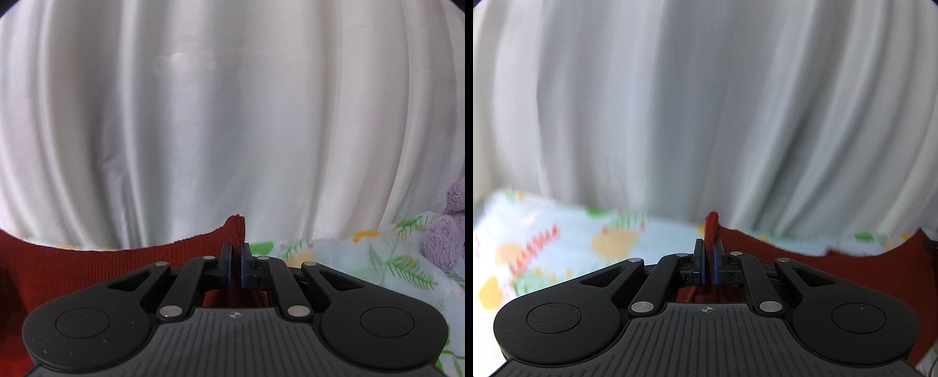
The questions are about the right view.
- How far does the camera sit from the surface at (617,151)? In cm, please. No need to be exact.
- The depth is 33cm.
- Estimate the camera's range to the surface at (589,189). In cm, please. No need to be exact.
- Estimated at 37cm.
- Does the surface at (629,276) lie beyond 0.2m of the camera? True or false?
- false
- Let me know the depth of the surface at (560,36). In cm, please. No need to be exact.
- Depth: 21cm.
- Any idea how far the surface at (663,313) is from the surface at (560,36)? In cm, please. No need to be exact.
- I'd say 38cm.
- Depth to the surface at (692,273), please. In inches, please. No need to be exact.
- About 4in.
